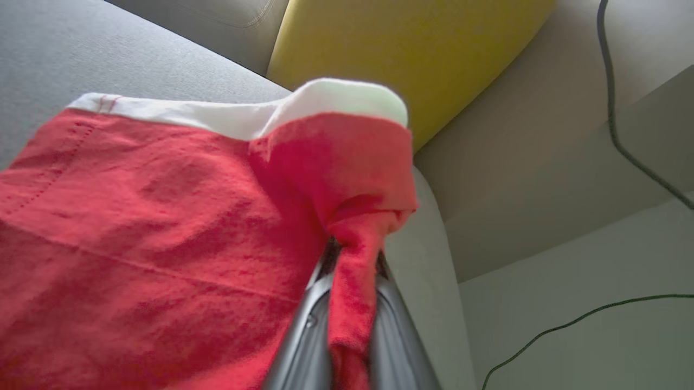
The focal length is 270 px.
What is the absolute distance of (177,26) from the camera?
1.186ft

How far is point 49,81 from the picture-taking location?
0.163 metres

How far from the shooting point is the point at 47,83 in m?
0.162
